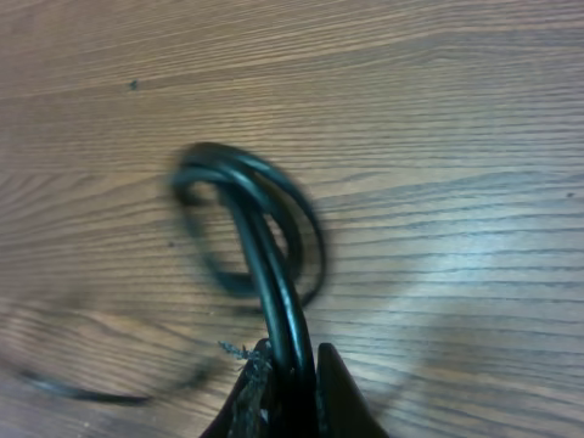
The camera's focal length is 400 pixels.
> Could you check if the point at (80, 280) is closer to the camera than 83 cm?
yes
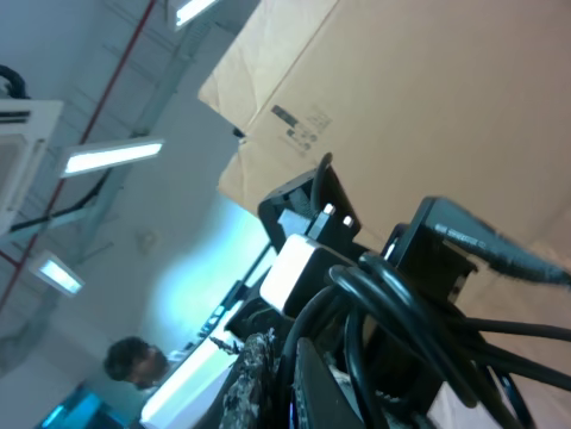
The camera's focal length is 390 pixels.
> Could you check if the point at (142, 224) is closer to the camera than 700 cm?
yes
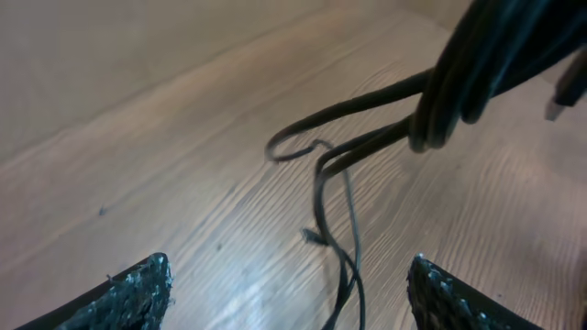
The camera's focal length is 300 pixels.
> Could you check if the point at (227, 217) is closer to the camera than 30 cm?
no
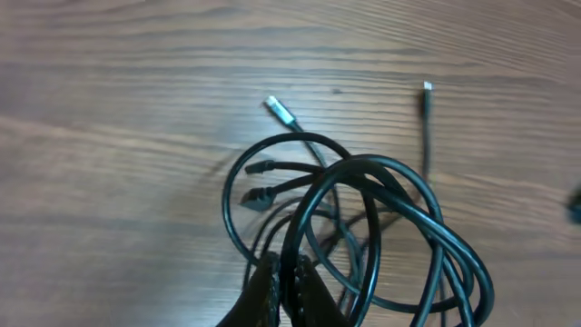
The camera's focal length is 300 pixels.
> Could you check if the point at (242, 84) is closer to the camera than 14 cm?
no
